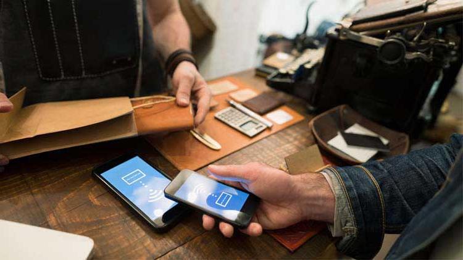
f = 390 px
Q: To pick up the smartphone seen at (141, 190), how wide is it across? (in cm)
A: Maybe 7.4 centimetres.
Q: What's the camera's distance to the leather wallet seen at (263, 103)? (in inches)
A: Its depth is about 33.8 inches.
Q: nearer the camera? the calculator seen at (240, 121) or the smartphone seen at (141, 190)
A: Pretty sure it's the smartphone.
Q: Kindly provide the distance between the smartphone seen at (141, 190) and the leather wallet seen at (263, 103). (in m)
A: About 0.373 metres.
